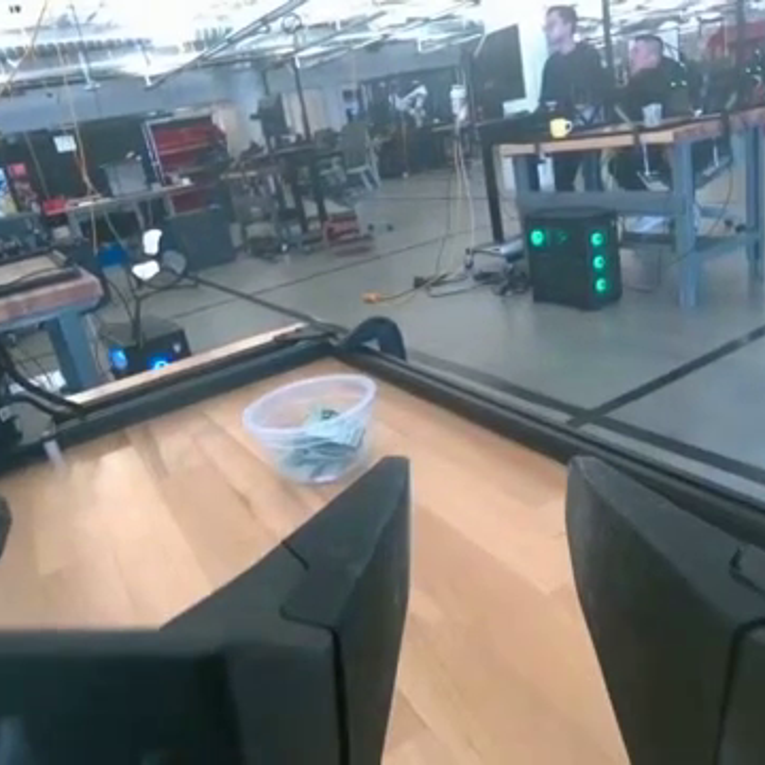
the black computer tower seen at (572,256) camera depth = 3400 millimeters
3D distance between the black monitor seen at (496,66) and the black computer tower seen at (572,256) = 1047 millimeters
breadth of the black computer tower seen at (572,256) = 446 millimeters
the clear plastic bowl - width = 84 millimeters
